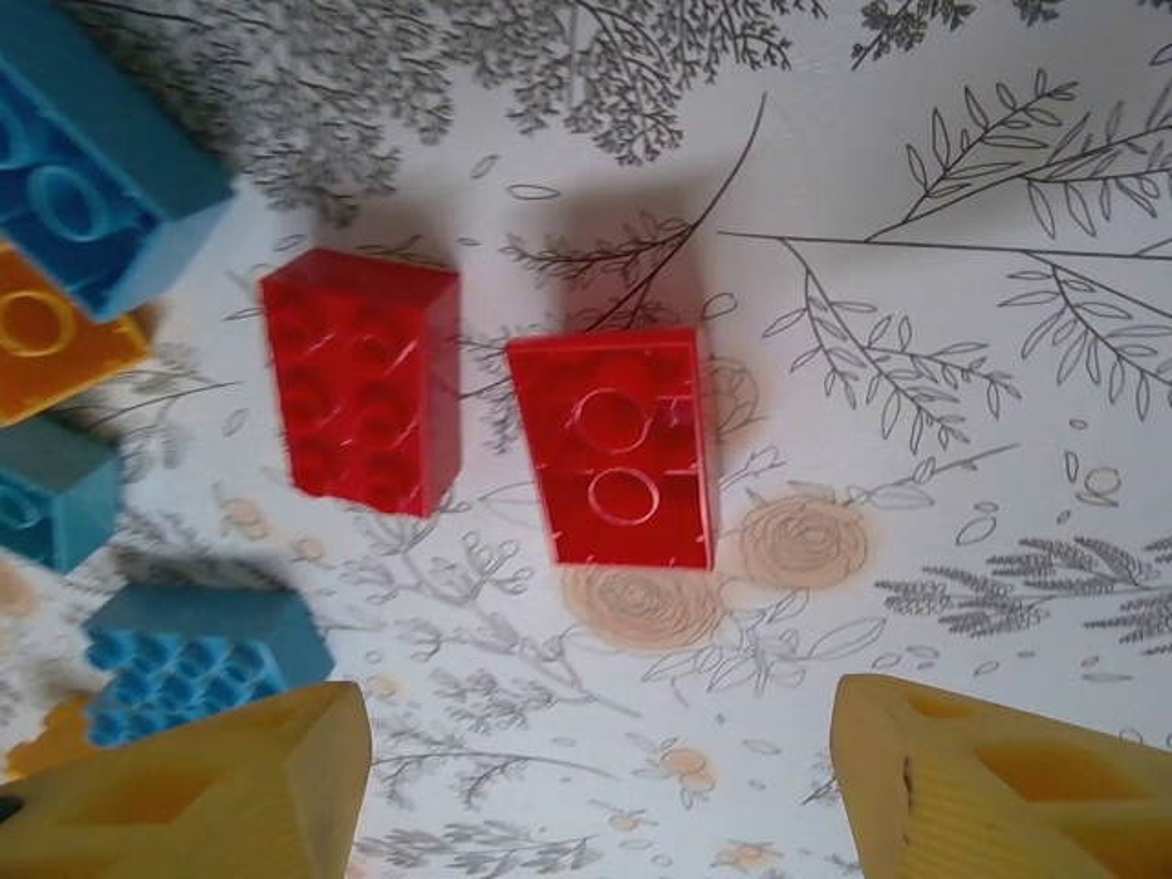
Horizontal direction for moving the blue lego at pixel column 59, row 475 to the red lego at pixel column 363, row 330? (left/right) right
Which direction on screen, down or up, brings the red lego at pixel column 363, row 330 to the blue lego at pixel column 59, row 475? down
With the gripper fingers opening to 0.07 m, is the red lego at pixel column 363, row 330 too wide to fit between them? no
